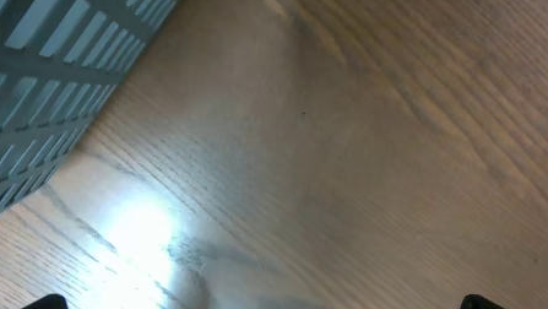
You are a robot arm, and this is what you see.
Length of the straight line joining the point at (435, 167) and the point at (172, 236)? Use inches. Number only.
9.6
At what distance from the camera does the point at (153, 166) appear? Use inches. Number only.
13.5
quick q: the point at (172, 236) under 29 inches from the cam?
Yes.
Measure the point at (432, 296) to the point at (389, 59), straight line. Use inches. Number only.
8.8
Quick check: how far is the point at (367, 225) from the point at (338, 171)? Use inches. Number only.
2.2
What's the distance to the point at (432, 296) from the camera position? Use inches. Number only.
14.7
What's the distance from my viewpoint to the point at (367, 225)? Use inches. Number only.
14.3
The point at (435, 167) — depth? Use inches. Number only.
14.3
